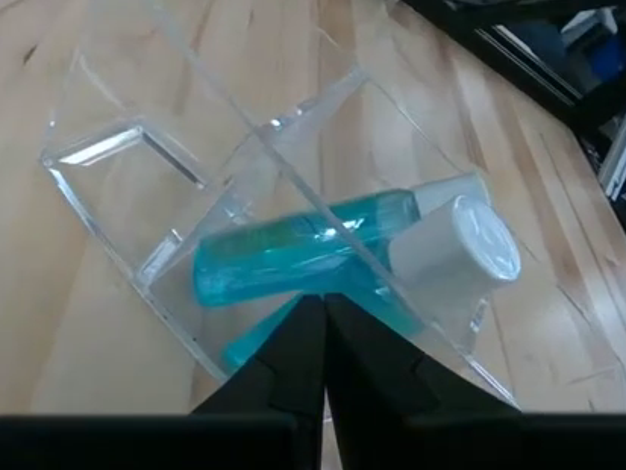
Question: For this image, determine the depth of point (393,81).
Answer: Close to 38.1 centimeters.

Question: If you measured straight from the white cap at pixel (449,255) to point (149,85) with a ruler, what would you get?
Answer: That's roughly 16.5 centimeters.

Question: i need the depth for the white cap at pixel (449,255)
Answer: Somewhere near 10.6 centimeters.

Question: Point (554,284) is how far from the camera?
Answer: 36.0 centimeters, roughly.

